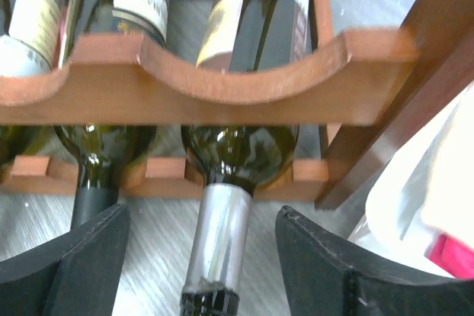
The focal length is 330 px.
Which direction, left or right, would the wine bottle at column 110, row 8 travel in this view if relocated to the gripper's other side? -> right
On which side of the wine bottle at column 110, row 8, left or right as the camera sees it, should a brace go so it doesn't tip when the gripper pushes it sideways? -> left
